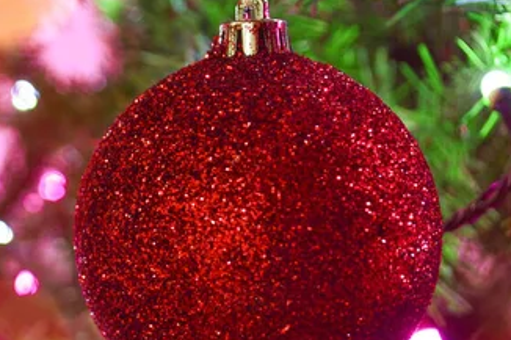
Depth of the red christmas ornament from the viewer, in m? About 0.26 meters from the camera.
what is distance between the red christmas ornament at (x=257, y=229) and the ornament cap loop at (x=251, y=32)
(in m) My estimate is 0.04 meters.
